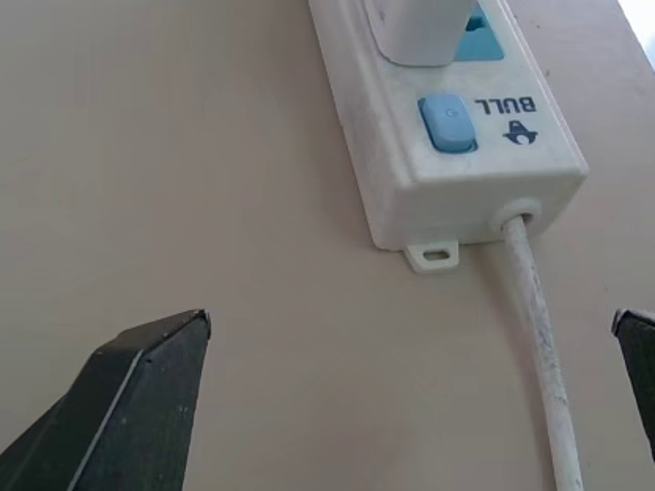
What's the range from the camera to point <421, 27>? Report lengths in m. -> 0.160 metres
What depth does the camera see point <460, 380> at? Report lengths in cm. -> 16.1 centimetres
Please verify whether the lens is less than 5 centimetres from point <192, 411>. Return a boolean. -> false
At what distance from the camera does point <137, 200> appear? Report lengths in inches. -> 6.8 inches
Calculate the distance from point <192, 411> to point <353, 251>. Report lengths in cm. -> 9.0 centimetres
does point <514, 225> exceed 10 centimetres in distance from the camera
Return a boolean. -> true
